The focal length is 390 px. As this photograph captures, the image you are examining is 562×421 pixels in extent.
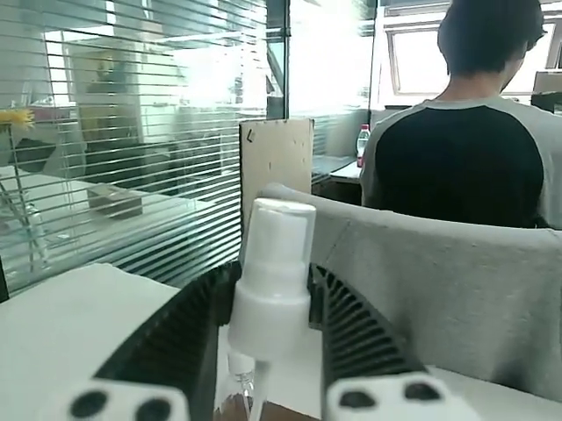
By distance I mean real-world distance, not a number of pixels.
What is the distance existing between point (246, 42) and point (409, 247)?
0.99 m

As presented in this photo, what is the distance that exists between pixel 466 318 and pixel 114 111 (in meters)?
0.83

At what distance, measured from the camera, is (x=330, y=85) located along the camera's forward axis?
68.28 inches

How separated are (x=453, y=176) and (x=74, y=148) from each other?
764 mm

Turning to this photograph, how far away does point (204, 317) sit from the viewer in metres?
0.10

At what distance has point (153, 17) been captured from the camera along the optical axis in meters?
0.95

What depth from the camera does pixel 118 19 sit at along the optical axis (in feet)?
2.88

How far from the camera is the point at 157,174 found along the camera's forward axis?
1.03 meters

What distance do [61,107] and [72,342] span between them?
50.9 centimetres

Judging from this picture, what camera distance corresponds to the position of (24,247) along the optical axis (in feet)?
2.52

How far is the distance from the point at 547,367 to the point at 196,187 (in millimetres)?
905

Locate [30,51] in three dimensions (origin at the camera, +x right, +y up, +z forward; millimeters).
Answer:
(-485, 300, 742)

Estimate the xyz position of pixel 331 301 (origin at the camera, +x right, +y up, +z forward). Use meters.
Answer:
(0.012, -0.025, 0.108)

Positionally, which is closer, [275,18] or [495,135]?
[495,135]

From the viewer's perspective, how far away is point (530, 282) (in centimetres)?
42.6

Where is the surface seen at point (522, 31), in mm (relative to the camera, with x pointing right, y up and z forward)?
(394, 304, 669)

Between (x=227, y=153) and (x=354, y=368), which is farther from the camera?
(x=227, y=153)

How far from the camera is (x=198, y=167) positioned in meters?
1.12

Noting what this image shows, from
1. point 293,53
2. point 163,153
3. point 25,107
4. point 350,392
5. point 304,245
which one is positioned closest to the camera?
point 350,392

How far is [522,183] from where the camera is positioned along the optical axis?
674mm

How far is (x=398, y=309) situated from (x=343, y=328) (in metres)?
0.46

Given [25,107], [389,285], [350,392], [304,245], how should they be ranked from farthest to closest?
[25,107] → [389,285] → [304,245] → [350,392]

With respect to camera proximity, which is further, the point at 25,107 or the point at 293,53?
the point at 293,53
